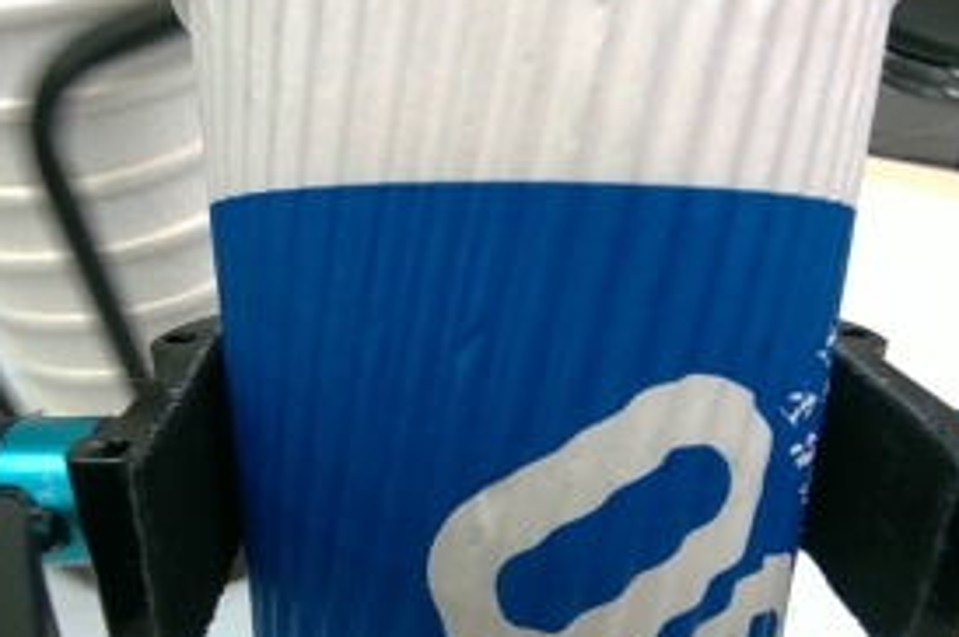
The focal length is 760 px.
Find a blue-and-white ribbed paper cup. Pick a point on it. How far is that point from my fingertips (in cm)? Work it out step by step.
Where the fingertips would meet: at (508, 449), depth ≈ 11.2 cm
Blue-and-white ribbed paper cup: at (533, 173), depth ≈ 5.9 cm
Ahead = object depth - fingertip depth = 5.9 - 11.2 = -5.3 cm
Right of the fingertips ≈ -0.2 cm
Down from the fingertips ≈ -2.4 cm
Distance = √(ahead² + right² + down²) = √((-5.3)² + (-0.2)² + (-2.4)²) = 5.8 cm
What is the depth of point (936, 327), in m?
0.253
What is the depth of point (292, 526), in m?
0.077
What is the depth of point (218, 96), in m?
0.072
